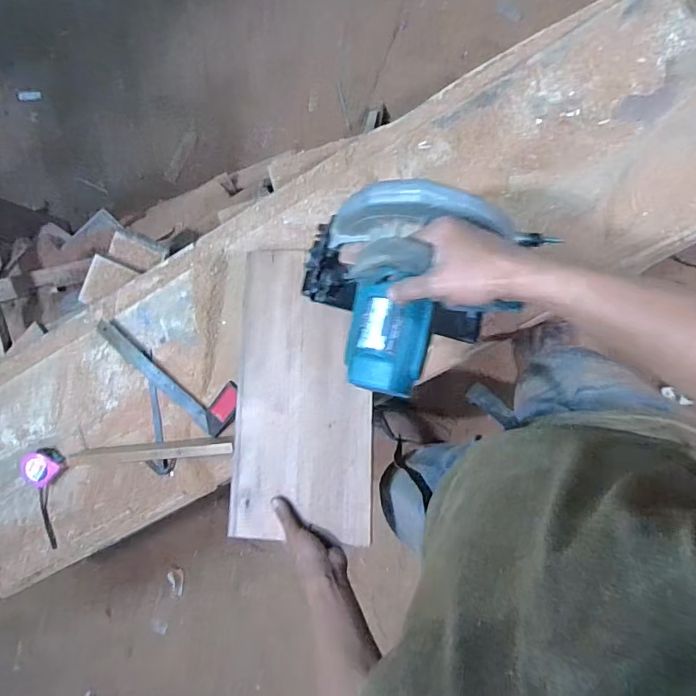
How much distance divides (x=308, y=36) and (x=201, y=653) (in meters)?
2.181

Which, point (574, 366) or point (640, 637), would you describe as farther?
point (574, 366)

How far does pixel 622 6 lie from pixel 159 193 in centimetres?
154.2

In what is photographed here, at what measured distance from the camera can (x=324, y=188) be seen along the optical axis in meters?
0.842

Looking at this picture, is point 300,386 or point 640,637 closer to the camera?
point 640,637

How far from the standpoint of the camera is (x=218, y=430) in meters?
0.888

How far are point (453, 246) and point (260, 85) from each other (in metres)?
1.596

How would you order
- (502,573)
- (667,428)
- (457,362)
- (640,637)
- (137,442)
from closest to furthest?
(640,637) → (502,573) → (667,428) → (457,362) → (137,442)

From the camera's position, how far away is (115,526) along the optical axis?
967 mm

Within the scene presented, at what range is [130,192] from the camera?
1791 millimetres

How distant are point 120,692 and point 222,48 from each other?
7.587ft

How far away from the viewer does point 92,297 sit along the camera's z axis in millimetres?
1027

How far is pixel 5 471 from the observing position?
98.9cm

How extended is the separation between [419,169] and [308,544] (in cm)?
61.2

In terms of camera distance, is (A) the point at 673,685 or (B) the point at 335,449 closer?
(A) the point at 673,685

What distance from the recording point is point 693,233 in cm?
76.0

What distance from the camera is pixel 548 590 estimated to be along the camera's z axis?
258mm

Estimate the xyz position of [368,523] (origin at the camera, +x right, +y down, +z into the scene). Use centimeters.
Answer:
(2.9, 26.4, 75.1)

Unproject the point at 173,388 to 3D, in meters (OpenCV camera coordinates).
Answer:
(-0.329, 0.075, 0.901)

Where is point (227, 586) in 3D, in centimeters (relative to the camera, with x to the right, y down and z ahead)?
(-39.9, 77.8, 161.1)

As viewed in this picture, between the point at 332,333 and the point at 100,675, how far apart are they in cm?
174.2

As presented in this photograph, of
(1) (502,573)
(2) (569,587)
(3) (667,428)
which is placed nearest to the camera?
(2) (569,587)

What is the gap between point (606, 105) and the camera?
76.9 cm
